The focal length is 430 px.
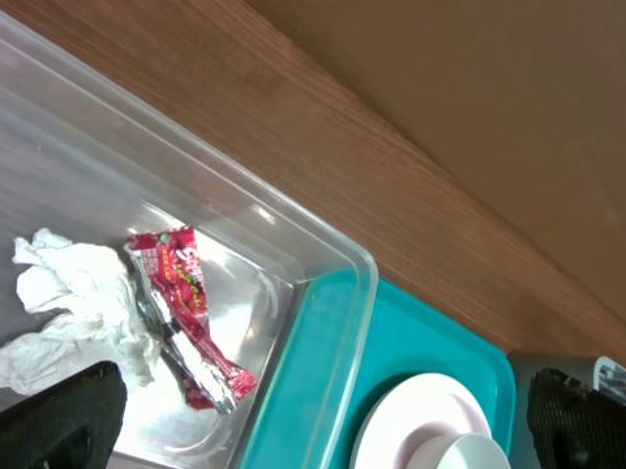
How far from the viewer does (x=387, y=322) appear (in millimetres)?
421

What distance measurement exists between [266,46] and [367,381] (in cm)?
34.0

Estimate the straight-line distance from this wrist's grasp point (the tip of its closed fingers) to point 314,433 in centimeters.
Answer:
18.4

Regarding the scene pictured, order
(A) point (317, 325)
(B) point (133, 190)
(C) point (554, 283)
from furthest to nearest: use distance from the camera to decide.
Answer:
(C) point (554, 283) → (A) point (317, 325) → (B) point (133, 190)

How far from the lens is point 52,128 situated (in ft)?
0.969

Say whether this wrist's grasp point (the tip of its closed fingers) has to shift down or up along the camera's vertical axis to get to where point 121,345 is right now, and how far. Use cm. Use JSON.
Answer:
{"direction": "down", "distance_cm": 3.9}

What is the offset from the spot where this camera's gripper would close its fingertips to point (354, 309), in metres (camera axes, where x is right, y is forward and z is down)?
(0.026, 0.194, 0.017)

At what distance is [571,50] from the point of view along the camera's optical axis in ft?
1.123

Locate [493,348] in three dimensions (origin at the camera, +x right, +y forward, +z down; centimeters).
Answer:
(20.8, 47.8, 13.1)

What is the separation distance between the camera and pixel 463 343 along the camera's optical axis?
0.467 m

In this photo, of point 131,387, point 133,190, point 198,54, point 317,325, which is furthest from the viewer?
point 198,54

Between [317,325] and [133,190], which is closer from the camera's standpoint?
[133,190]

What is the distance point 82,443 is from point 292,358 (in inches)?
10.61

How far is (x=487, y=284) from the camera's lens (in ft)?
1.724

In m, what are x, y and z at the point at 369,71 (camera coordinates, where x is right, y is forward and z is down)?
(0.060, 0.443, -0.172)

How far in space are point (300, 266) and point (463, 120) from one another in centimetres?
24.8

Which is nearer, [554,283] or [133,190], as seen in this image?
[133,190]

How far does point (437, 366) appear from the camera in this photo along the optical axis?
445 millimetres

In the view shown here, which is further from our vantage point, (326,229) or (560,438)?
(326,229)

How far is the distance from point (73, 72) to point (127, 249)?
0.113 metres

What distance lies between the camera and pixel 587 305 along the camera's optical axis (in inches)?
25.21

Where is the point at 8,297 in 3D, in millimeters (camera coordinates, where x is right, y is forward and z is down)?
(-189, 268, 39)

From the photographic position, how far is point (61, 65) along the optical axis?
0.227 meters

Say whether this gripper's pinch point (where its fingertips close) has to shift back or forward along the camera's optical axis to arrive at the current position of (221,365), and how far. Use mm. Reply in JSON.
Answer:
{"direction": "forward", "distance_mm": 192}

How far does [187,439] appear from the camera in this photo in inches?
11.84

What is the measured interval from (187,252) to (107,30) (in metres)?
0.197

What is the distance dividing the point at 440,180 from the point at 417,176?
37 mm
